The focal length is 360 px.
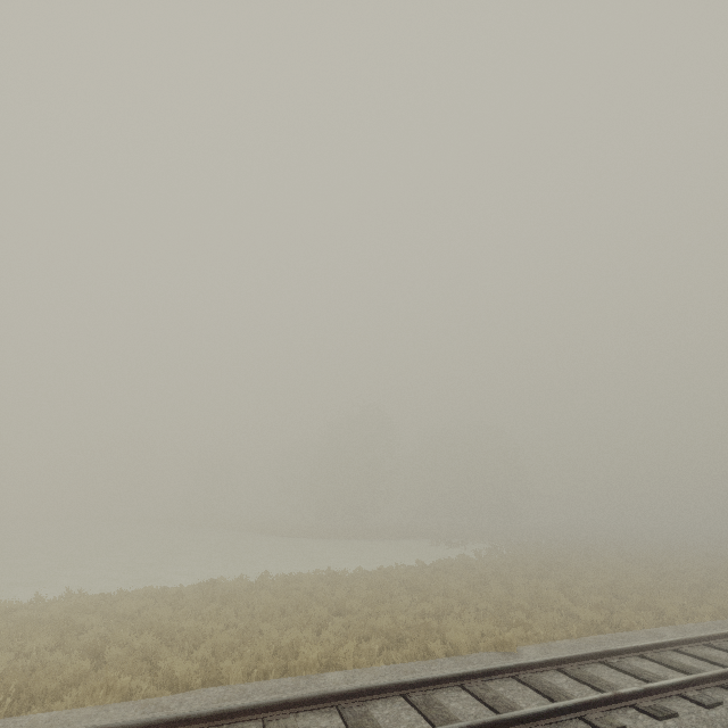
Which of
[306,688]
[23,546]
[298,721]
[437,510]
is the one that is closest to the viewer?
[298,721]

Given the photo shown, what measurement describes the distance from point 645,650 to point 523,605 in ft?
17.2

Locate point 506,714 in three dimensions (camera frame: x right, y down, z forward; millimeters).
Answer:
(2198, 5404, 5605)

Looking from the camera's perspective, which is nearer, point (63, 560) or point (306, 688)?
point (306, 688)

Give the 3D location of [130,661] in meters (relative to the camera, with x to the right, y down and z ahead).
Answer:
(-5.11, 6.51, 7.96)

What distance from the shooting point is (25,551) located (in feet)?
102

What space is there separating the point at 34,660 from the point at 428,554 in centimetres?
2945

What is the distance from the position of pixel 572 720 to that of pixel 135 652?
922 cm

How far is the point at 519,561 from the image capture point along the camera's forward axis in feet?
82.0

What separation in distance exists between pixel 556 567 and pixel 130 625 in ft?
71.3

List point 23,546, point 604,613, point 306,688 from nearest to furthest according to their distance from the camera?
point 306,688, point 604,613, point 23,546

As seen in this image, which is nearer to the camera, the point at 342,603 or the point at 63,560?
the point at 342,603

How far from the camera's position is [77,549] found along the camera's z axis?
32219mm

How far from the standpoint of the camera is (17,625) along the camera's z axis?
413 inches

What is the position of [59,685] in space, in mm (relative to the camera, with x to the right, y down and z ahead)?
(-6038, 6376, 7223)

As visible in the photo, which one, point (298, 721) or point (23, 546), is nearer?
point (298, 721)

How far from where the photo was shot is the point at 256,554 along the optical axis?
30766 mm
